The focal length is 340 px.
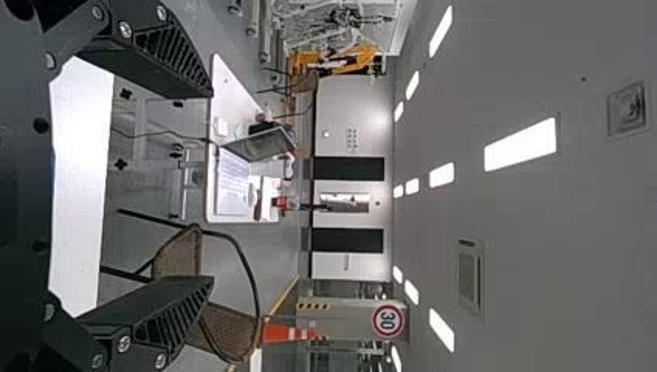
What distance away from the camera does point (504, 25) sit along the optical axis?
344.9 centimetres

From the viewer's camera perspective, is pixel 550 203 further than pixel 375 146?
No

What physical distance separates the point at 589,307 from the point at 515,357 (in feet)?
3.61

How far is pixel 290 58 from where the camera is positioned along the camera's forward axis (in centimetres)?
604.9

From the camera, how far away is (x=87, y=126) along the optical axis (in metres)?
0.52

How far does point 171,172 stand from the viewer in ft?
7.26

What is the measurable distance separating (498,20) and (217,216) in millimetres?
3733

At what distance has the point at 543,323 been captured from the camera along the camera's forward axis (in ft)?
8.54

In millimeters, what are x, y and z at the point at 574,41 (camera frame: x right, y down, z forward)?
(1760, -1050, 2434)

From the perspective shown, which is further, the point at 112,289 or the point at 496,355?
the point at 496,355

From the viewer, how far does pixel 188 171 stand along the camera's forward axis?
90.13 inches

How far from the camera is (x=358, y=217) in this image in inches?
330.51

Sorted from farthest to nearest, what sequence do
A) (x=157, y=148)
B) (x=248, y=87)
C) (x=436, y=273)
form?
1. (x=436, y=273)
2. (x=248, y=87)
3. (x=157, y=148)

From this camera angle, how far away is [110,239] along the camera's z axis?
1.68 meters

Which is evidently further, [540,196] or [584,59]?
[540,196]

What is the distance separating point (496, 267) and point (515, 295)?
15.52 inches

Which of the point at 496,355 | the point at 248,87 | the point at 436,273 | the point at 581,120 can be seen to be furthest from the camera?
the point at 436,273

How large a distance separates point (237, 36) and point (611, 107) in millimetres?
3189

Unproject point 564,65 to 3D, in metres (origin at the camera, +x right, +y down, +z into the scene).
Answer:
(1.748, -0.898, 2.515)

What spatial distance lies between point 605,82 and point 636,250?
1050 millimetres

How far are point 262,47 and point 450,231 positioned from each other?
11.609ft

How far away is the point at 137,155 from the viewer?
123.2 cm

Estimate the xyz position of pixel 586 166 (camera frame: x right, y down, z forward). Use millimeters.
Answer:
(1691, -121, 2226)
